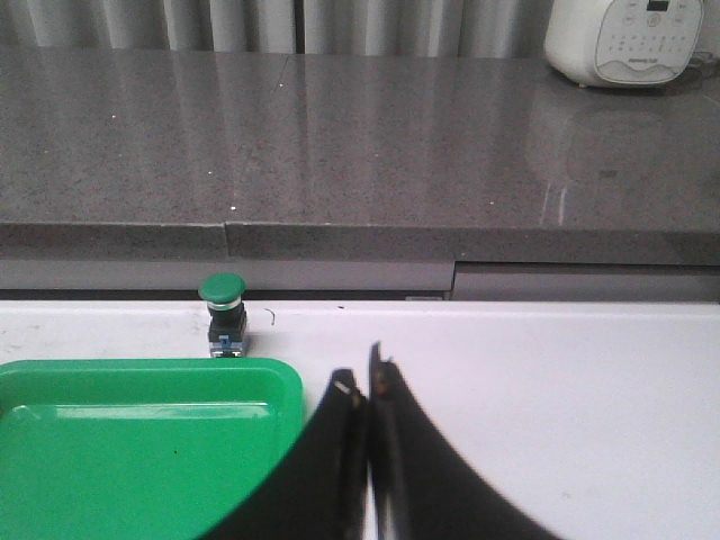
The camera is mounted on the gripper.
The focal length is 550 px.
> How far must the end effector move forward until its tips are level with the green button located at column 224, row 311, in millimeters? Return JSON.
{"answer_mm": 326}
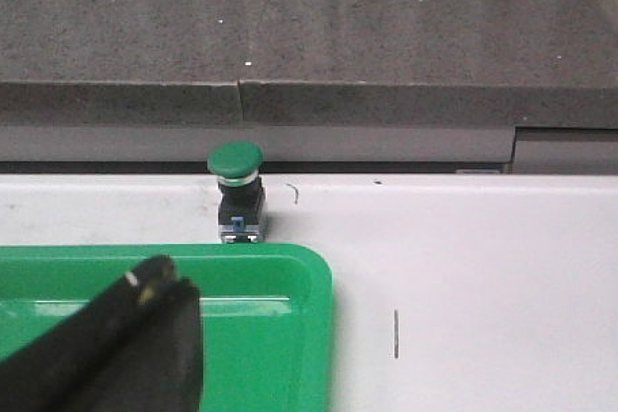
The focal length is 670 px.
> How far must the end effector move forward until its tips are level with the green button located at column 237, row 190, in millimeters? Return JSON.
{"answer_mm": 326}
